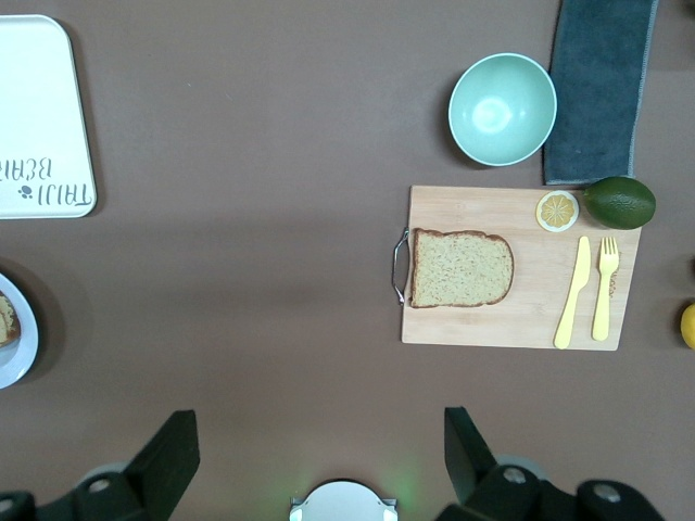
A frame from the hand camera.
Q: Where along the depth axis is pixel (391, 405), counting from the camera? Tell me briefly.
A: The camera sees pixel (391, 405) at a depth of 674 millimetres.
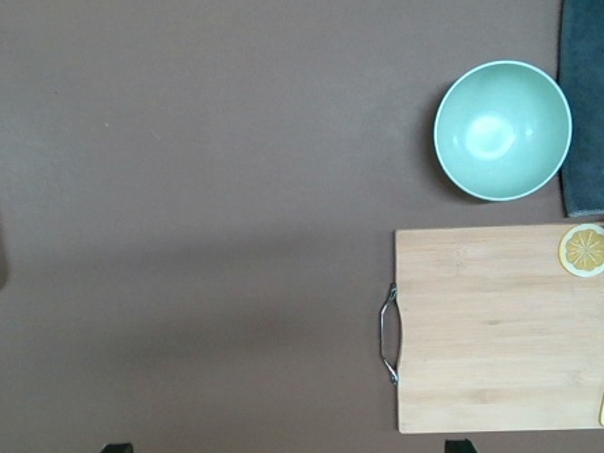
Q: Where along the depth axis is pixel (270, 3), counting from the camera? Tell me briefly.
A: The camera sees pixel (270, 3) at a depth of 557 millimetres.
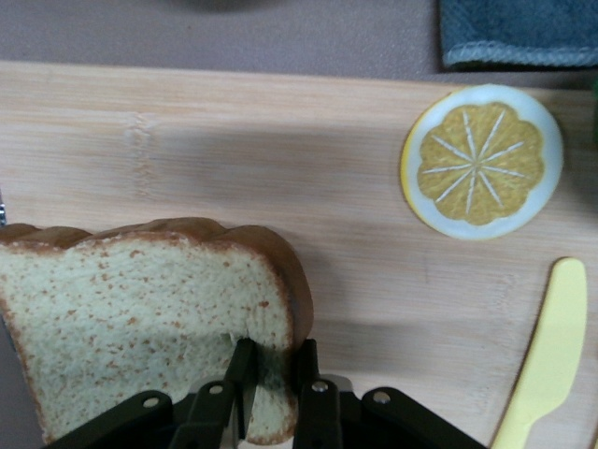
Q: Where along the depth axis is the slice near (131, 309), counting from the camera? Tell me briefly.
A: The camera sees the slice near (131, 309) at a depth of 152 millimetres.
